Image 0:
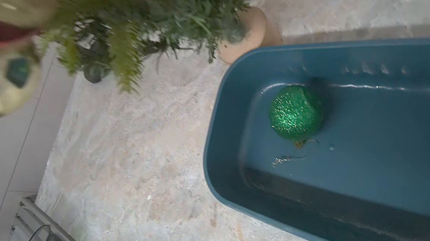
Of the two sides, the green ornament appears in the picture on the right.
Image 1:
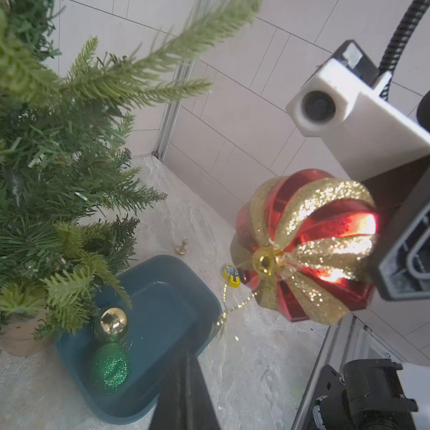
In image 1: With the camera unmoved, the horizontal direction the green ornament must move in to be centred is right.
